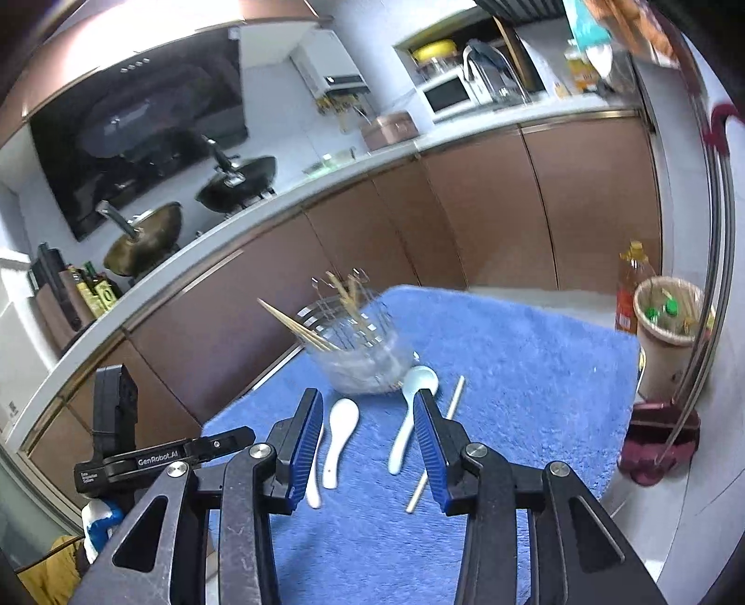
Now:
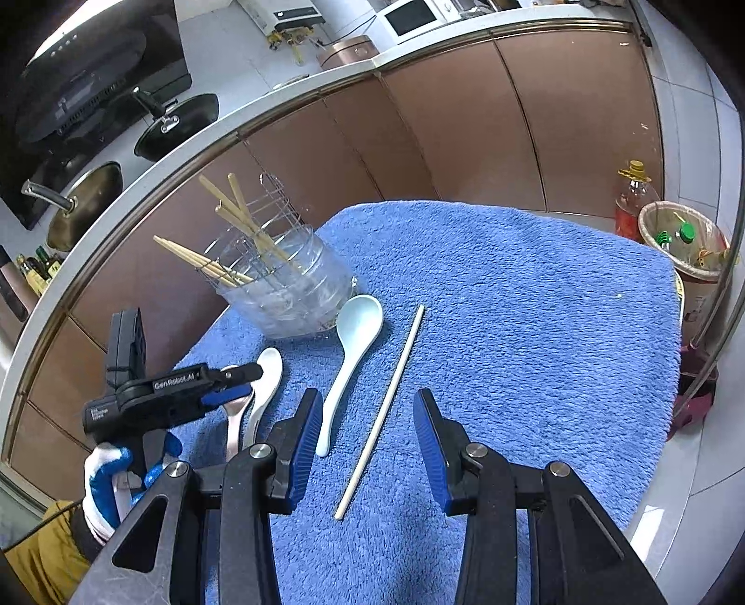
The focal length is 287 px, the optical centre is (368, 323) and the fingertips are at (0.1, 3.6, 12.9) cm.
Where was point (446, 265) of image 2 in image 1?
[479, 347]
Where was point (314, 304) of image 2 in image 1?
[388, 371]
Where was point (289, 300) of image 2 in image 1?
[371, 366]
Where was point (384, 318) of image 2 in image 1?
[438, 384]
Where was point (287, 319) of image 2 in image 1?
[364, 380]
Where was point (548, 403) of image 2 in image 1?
[543, 436]
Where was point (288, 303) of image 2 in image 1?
[370, 368]
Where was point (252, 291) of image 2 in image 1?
[341, 356]
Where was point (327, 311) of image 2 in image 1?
[394, 376]
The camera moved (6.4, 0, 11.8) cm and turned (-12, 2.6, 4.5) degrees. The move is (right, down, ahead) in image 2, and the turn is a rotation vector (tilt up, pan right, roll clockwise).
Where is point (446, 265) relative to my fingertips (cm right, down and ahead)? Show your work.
Match in image 1: (479, 347)
Lens distortion: too large to triangulate
Depth ≈ 29.1 cm
Right of the camera ≈ 8.3 cm
Down from the camera ≈ -6.1 cm
Offset = (right, down, depth) - fingertips = (8.3, -6.1, 29.1) - (0.1, 3.6, 12.9) = (8.2, -9.7, 16.2) cm
Would closing now pinch that exact spot? no
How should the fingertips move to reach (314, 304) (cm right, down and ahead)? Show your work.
Match in image 1: (388, 371)
Lens distortion: small
With the camera's turn undone = (388, 371) rotated by (12, -2.6, -4.5) degrees = (376, 309)
Parallax in x = 376 - 314 = 62 px
Pixels from centre = 376 - 368 = 8 px
Depth = (focal length × move right - pixels from centre × move ahead) / parallax = (287 × 6.4 - 8 × 11.8) / 62 = (1836.8 - 94.4) / 62 = 1742.4 / 62 = 28.1 cm
Right of the camera = (x - centre x) × depth / focal length = (314 - 368) × 28.1 / 287 = -5.3 cm
Down from the camera = (y - centre y) × depth / focal length = (304 - 323) × 28.1 / 287 = -1.9 cm
Offset = (right, down, depth) - fingertips = (-5.3, -1.9, 28.1) - (0.1, 3.6, 12.9) = (-5.4, -5.5, 15.2) cm
Would closing now pinch that exact spot? no
